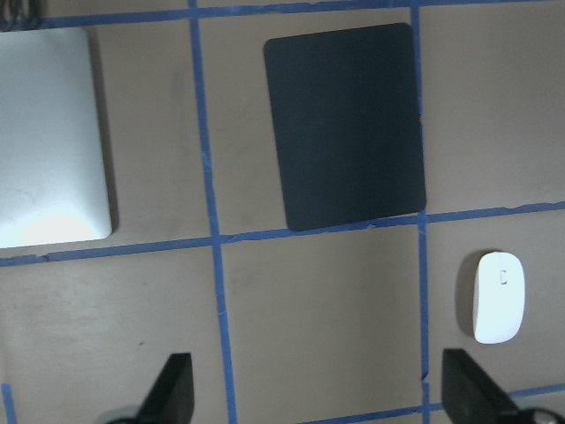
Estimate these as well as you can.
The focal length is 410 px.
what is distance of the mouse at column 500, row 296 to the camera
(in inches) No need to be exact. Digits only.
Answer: 18
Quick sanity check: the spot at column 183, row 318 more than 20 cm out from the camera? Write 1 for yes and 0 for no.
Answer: 1
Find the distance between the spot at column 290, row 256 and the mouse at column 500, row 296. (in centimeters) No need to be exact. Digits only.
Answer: 24
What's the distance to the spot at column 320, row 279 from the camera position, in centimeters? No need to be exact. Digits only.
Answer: 47
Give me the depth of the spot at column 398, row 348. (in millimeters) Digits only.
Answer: 486
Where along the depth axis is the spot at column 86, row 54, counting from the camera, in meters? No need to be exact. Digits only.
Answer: 0.41
